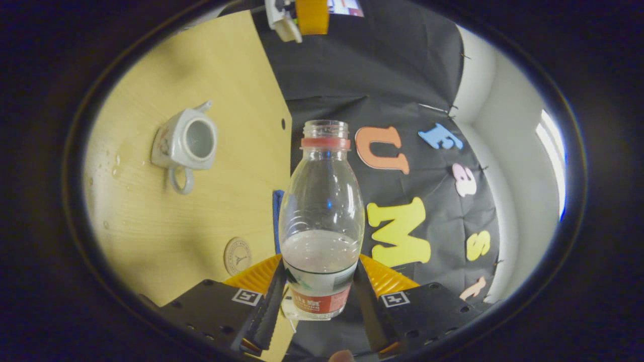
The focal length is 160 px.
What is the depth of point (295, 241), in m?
0.097
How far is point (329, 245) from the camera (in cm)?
9.4
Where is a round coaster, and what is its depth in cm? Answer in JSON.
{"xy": [238, 262], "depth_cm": 27.5}
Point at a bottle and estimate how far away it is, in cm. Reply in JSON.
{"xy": [323, 210], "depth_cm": 9.4}
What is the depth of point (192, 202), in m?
0.199
